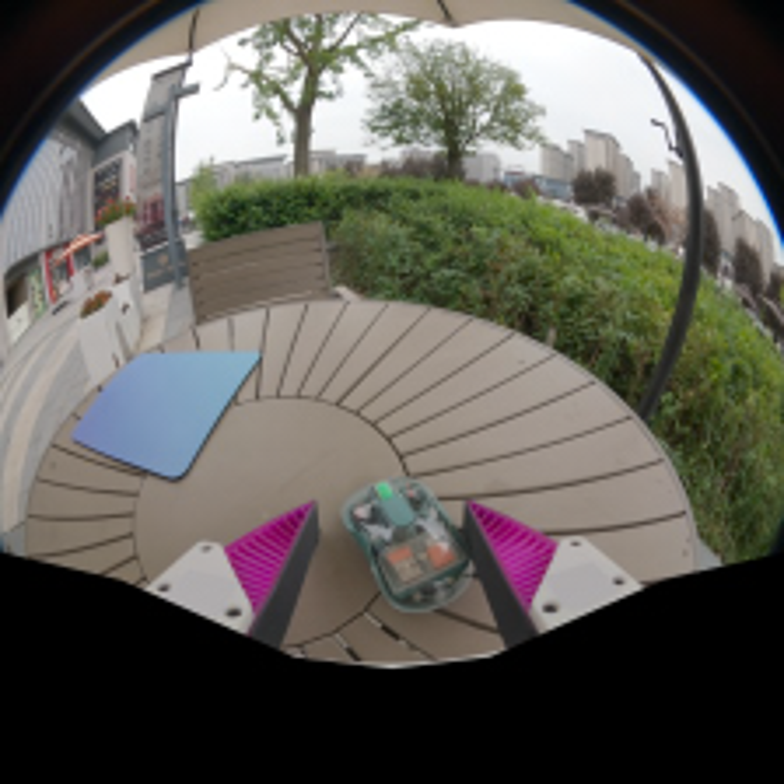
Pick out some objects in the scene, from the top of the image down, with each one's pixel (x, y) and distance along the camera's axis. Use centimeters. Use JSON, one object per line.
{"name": "brown slatted chair", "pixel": [278, 264], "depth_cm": 89.1}
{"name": "blue mat", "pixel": [159, 411], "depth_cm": 27.7}

